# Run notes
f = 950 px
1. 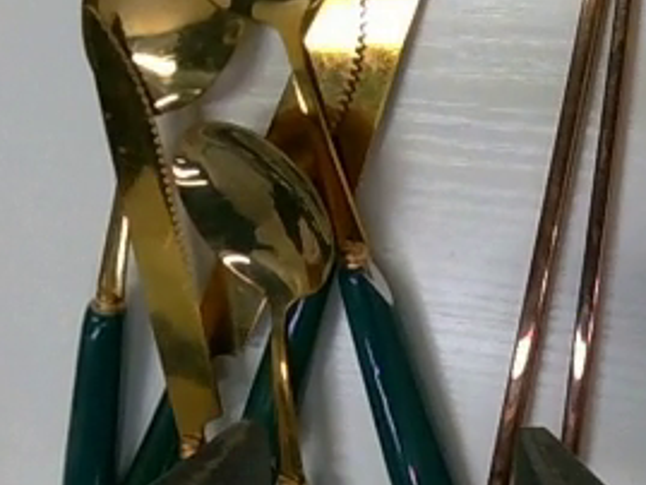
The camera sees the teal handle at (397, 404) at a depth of 0.224 metres.
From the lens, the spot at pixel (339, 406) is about 0.244 metres away.
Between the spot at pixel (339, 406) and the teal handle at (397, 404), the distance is 0.024 metres.
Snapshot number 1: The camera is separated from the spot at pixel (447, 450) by 0.233 metres.
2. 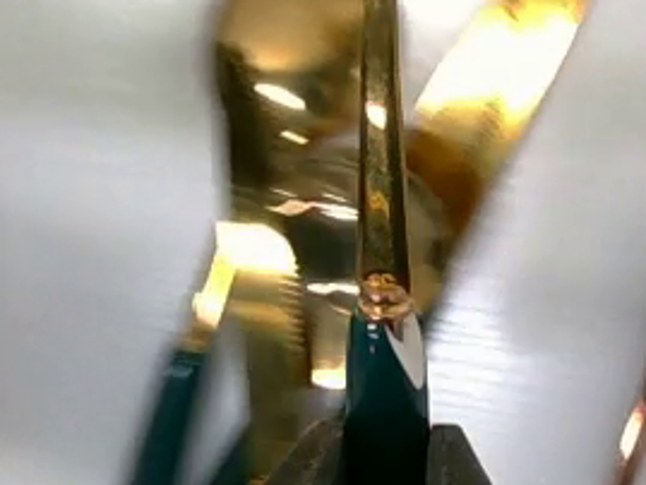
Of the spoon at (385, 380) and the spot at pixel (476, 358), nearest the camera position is the spoon at (385, 380).
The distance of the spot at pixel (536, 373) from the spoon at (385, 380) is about 0.102 metres.
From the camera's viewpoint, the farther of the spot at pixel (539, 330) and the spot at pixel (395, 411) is the spot at pixel (539, 330).
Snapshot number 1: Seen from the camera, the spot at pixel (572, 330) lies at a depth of 0.208 metres.
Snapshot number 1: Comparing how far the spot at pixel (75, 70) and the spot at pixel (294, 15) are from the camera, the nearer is the spot at pixel (294, 15).
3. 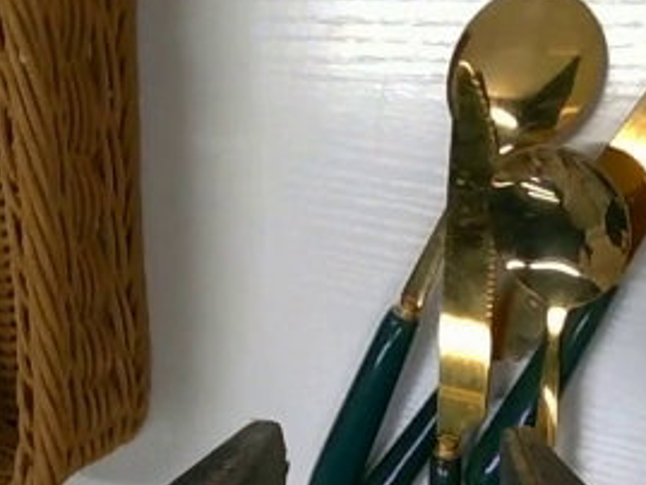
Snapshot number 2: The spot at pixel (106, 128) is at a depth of 0.243 metres.
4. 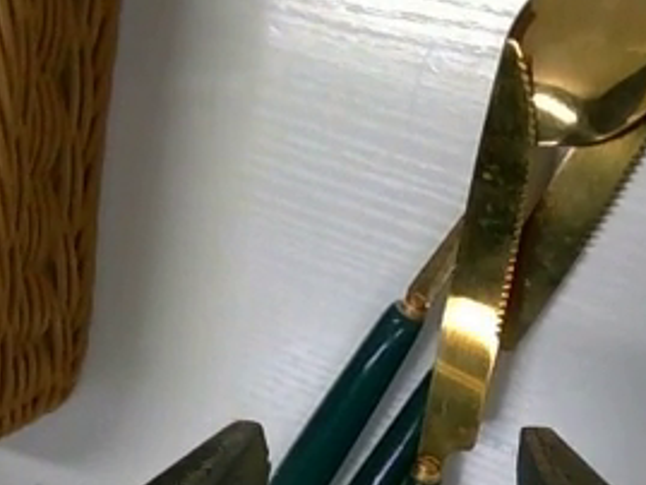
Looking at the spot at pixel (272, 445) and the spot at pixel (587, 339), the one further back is the spot at pixel (272, 445).
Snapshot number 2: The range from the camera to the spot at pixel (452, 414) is 0.235 metres.
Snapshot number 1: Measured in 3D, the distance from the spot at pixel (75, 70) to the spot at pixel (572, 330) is 0.137 metres.
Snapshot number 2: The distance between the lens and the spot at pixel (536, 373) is 0.224 metres.
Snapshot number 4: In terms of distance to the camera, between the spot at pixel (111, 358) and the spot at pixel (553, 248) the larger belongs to the spot at pixel (111, 358).
